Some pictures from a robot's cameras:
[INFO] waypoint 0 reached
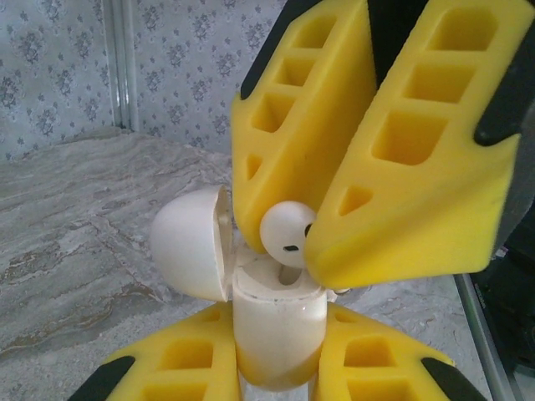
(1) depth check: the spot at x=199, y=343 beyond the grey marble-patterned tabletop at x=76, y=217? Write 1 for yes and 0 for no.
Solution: 0
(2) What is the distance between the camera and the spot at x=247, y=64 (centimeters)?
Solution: About 67.4cm from the camera.
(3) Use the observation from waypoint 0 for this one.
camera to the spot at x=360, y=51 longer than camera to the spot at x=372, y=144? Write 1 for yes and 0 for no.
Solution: 1
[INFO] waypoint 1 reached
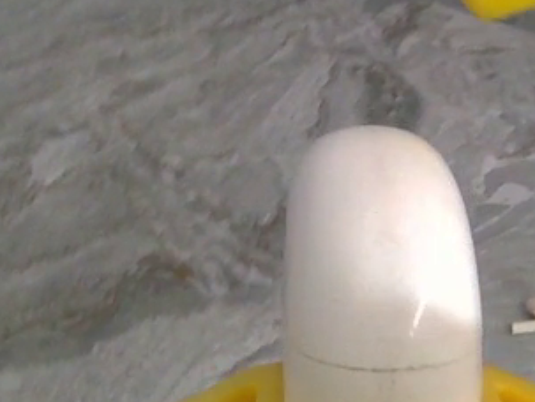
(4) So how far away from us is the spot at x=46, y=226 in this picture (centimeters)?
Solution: Around 41.9cm.
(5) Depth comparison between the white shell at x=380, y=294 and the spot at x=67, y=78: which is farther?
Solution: the spot at x=67, y=78
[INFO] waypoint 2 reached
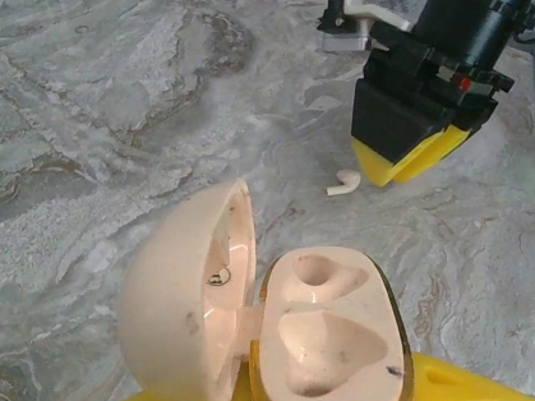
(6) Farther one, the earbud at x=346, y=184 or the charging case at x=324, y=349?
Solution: That would be the earbud.
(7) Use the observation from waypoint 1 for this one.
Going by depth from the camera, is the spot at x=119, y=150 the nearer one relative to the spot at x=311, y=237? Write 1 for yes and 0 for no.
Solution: 0
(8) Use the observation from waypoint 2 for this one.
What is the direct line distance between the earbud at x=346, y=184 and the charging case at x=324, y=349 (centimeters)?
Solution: 30.8cm or so.
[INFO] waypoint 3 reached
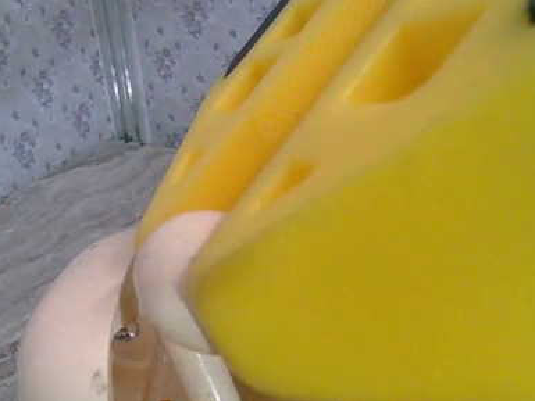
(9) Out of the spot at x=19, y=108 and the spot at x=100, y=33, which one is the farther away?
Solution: The spot at x=100, y=33 is further.
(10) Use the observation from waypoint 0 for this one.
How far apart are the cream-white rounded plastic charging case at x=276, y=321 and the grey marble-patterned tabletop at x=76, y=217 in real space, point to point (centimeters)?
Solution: They're about 45.2cm apart.
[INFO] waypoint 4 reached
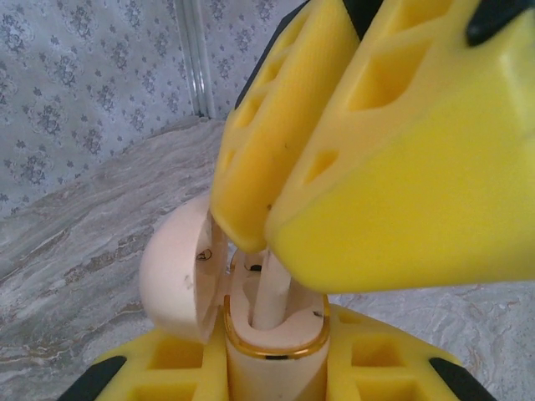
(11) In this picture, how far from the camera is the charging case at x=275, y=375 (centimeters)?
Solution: About 5.8cm.
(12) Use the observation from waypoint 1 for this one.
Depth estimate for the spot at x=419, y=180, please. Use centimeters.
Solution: Depth: 7.1cm.
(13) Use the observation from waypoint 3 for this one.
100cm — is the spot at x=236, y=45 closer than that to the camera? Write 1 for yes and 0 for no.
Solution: 1
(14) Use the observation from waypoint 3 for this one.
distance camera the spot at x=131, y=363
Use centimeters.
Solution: Around 6.7cm.
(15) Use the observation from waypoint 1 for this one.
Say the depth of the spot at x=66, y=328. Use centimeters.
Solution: I'd say 36.7cm.
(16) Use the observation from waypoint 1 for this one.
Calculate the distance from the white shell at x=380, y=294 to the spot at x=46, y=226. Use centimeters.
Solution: Close to 38.0cm.
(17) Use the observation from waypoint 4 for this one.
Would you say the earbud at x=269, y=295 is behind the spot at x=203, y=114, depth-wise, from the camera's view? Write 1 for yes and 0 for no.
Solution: 0
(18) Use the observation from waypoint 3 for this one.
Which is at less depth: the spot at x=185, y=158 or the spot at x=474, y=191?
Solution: Looks like the spot at x=474, y=191.
